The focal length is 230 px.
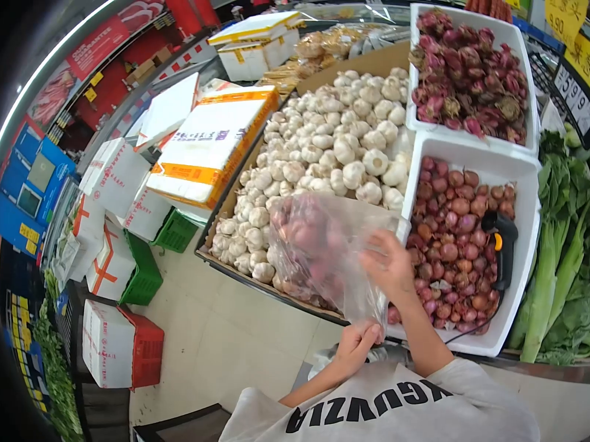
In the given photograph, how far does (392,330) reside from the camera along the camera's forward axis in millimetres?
378

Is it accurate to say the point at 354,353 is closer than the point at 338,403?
No

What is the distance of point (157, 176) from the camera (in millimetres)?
814

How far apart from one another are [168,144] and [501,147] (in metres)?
1.160

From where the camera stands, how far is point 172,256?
1.893 meters

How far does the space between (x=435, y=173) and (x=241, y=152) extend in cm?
61.3

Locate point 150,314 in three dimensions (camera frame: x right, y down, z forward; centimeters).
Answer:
(-151.2, 91.4, 182.0)

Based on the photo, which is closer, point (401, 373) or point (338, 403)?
point (338, 403)

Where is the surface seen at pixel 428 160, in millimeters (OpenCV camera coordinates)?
(296, -140, 438)

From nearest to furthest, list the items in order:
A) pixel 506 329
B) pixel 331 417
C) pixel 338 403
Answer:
pixel 331 417 < pixel 338 403 < pixel 506 329

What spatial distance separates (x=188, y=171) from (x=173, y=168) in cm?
11.8

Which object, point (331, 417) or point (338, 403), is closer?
point (331, 417)

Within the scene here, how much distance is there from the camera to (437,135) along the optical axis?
13.52 inches

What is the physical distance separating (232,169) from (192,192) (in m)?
0.159

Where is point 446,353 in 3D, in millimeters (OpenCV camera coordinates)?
(244, 227, 269)

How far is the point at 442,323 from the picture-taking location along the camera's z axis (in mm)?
371

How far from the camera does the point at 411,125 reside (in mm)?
375

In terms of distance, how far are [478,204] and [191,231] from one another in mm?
1970

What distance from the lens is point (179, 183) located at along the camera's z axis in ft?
2.401

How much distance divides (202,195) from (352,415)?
2.193 feet

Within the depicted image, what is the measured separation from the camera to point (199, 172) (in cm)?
72.2

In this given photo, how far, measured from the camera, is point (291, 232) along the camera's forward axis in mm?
441

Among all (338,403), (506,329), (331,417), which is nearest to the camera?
(331,417)
